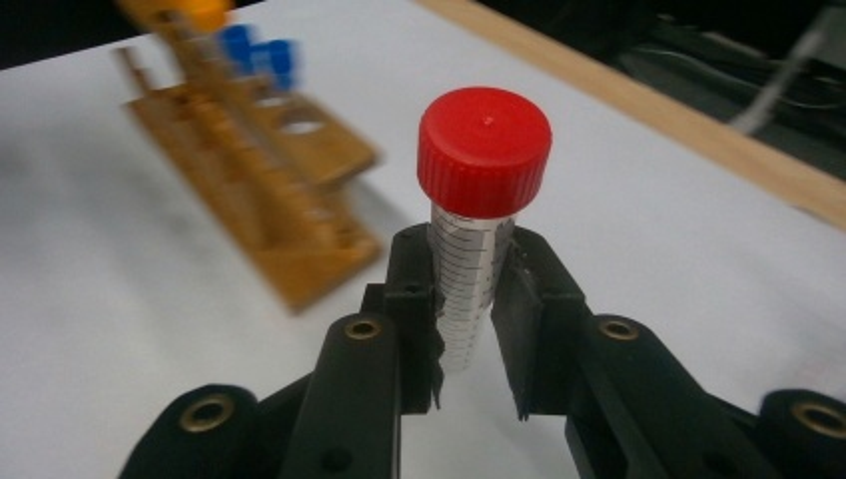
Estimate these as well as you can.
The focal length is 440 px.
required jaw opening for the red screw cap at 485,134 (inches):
0.7
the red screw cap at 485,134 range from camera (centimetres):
5.6
